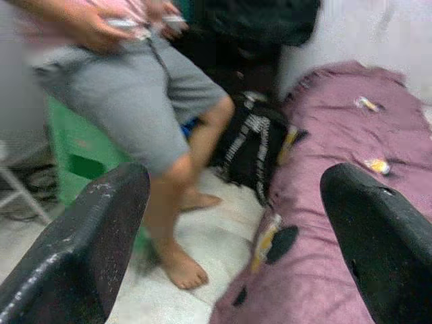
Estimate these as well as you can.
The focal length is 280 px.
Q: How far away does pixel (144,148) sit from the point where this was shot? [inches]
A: 24.4 inches
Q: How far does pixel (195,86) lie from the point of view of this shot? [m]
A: 0.884 meters
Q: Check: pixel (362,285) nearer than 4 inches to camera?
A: yep
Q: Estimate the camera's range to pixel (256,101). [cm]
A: 117.7 centimeters
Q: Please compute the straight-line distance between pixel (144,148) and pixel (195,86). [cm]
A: 35.0 centimeters
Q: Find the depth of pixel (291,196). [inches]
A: 26.4 inches
